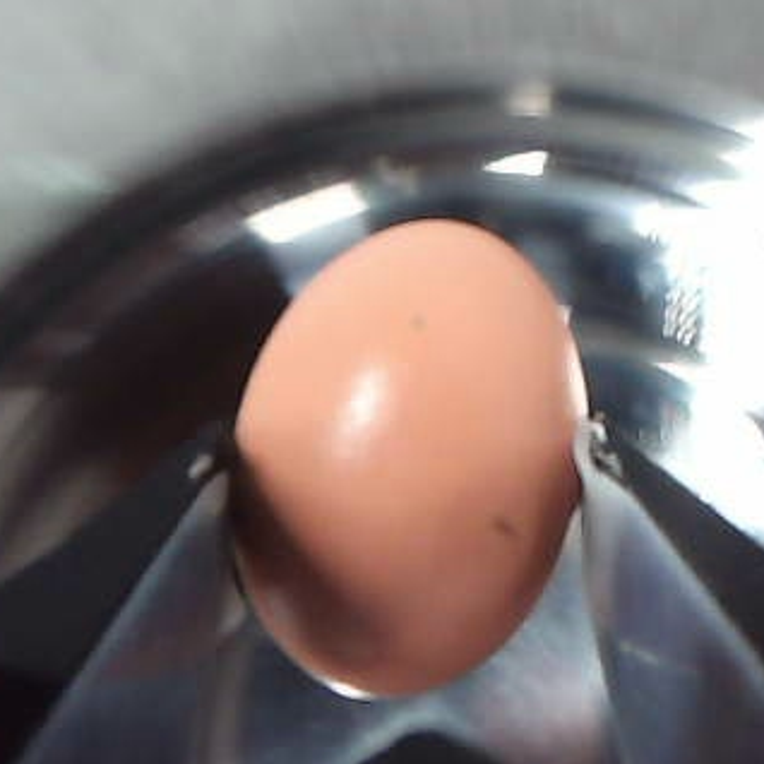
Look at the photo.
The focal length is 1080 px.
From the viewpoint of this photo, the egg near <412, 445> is 11.3 cm away.
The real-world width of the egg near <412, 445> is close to 4.0 cm.
